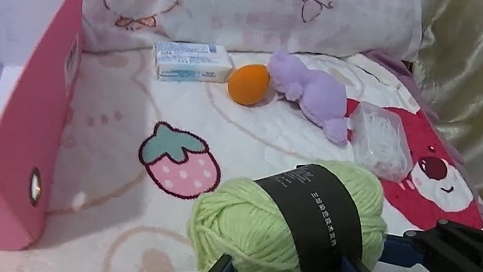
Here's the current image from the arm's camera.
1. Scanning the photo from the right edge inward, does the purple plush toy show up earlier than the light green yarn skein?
yes
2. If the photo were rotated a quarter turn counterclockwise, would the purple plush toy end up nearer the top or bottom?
top
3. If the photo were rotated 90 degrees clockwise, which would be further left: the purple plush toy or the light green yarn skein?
the light green yarn skein
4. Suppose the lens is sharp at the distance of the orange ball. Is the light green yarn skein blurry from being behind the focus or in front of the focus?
in front of the focus
